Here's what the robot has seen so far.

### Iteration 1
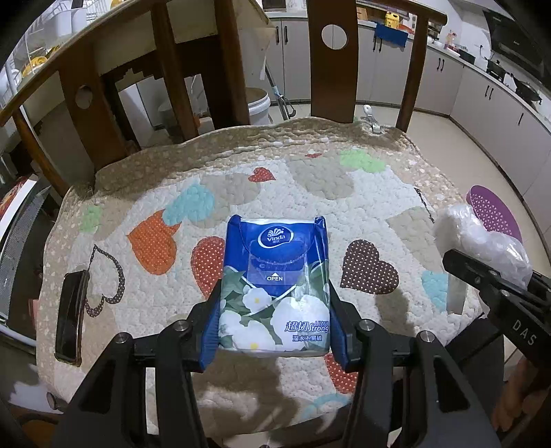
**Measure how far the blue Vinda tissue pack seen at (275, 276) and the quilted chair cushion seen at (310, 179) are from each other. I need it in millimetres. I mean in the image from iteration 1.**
approximately 256mm

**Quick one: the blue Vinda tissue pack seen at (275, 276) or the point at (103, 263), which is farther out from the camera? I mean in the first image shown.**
the point at (103, 263)


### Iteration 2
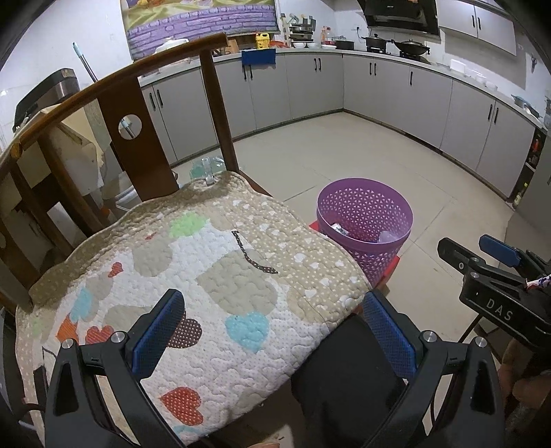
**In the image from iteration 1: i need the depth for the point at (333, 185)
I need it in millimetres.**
approximately 314mm

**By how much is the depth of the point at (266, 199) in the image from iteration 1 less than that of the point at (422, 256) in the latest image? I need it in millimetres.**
456mm

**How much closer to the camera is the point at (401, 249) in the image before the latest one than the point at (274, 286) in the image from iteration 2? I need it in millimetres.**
46mm

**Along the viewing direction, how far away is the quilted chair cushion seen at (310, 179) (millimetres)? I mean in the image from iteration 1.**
approximately 327mm

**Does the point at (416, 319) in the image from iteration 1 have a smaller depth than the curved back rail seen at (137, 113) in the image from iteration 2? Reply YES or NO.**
YES

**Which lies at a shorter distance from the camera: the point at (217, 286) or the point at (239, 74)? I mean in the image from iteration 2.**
the point at (217, 286)

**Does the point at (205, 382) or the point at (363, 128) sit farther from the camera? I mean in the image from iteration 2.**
the point at (363, 128)

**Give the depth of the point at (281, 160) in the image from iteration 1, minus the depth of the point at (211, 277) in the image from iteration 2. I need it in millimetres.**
48mm

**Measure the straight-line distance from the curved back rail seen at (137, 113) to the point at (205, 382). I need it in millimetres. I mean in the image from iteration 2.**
approximately 467mm

